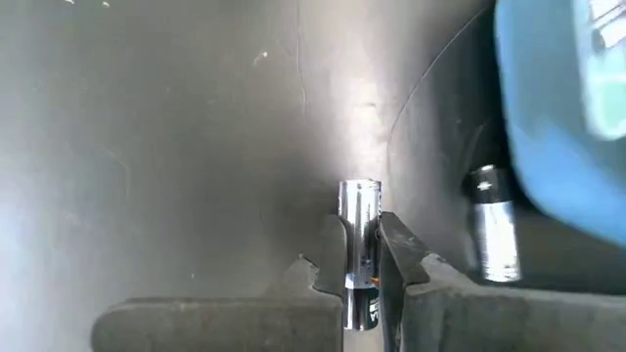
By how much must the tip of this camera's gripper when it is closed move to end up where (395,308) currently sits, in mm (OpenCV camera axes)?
(7, 10, -41)

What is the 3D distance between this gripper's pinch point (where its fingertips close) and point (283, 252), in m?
0.043

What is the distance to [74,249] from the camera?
5.48 inches

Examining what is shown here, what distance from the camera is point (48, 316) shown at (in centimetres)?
13.9

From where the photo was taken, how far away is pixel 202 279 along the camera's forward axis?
14.1 cm

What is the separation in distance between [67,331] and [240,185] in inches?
3.95

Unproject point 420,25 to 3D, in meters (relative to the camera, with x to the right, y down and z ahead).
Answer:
(0.049, -0.070, 0.144)

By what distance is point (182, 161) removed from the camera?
5.53 inches

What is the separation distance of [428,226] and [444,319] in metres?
0.103

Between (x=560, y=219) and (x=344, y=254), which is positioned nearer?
(x=344, y=254)

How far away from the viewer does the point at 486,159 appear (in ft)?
0.474

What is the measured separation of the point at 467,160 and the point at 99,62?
0.171m

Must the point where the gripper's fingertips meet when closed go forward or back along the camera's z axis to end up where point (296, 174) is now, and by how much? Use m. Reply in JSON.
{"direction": "forward", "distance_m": 0.033}

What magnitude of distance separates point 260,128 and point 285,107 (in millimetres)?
15

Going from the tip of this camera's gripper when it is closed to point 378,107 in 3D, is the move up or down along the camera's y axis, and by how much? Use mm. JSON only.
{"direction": "up", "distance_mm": 50}

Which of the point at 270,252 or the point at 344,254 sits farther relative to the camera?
the point at 270,252

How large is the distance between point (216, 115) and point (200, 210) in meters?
0.043

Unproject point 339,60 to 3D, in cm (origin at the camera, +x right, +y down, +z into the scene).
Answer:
(1.2, -5.3, 14.2)

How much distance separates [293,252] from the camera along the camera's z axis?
0.465 ft

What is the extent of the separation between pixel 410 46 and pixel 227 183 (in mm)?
103

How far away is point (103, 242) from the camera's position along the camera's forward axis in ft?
0.458

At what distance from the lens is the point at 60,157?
0.139 metres

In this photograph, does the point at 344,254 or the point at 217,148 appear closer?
the point at 344,254

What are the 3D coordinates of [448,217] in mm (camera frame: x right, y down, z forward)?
(61, 18, 144)

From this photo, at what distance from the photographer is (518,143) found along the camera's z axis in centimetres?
13.0
